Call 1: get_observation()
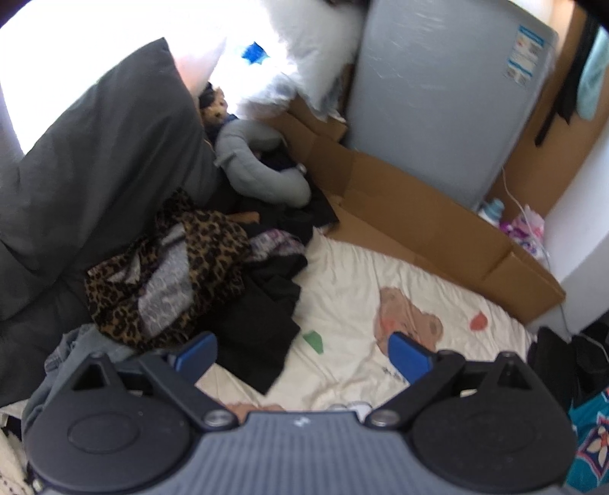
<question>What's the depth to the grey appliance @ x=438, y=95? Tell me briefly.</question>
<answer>It's roughly 20.5 inches from the lens.</answer>
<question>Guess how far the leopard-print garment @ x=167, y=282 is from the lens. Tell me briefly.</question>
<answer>Depth: 17.4 inches.</answer>
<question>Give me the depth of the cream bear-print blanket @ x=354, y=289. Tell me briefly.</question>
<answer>Roughly 27.1 inches from the viewpoint.</answer>
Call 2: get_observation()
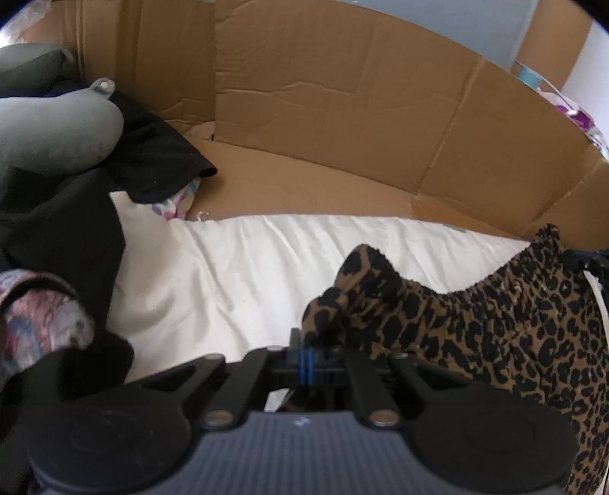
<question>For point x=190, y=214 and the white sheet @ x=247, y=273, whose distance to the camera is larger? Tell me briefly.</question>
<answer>That's point x=190, y=214.</answer>
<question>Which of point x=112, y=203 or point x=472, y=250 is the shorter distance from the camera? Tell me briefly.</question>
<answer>Pretty sure it's point x=112, y=203.</answer>
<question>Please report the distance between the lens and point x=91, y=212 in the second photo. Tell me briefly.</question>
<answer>The camera is 5.4 inches from point x=91, y=212 in the second photo.</answer>
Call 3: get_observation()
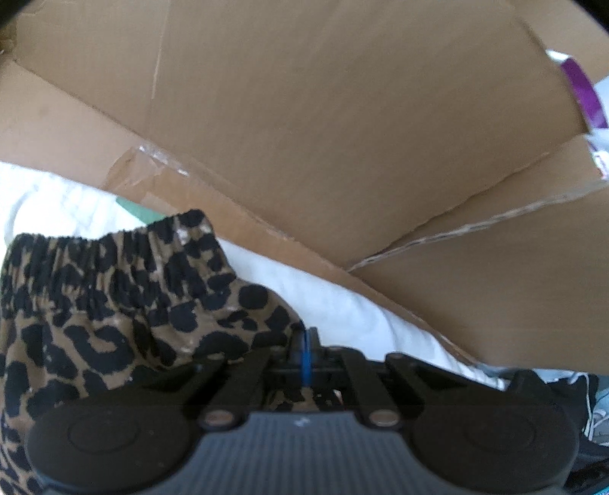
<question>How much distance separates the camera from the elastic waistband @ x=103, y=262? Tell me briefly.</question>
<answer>5.0 inches.</answer>
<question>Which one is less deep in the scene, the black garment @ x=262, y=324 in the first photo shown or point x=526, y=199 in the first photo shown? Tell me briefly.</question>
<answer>The closer one is the black garment @ x=262, y=324 in the first photo shown.</answer>
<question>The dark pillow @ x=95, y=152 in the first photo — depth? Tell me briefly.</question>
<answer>It's roughly 15.1 inches from the lens.</answer>
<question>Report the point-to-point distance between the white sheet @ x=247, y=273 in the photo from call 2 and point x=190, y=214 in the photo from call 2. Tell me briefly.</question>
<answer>I'd say 4.6 inches.</answer>
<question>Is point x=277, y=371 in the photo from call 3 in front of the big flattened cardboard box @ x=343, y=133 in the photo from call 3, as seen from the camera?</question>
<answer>yes</answer>
